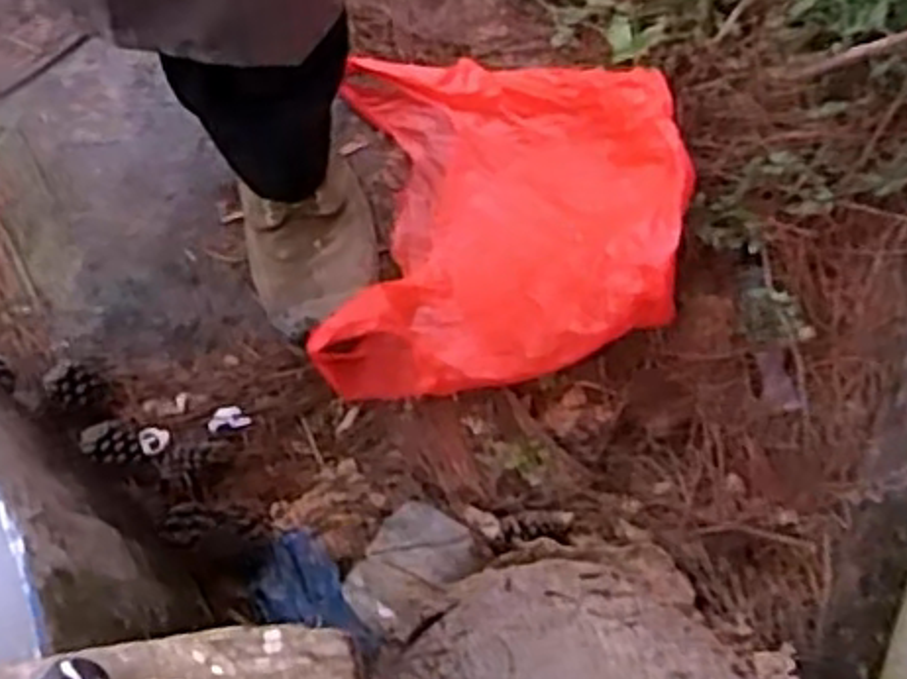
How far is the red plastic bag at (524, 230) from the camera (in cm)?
86.6
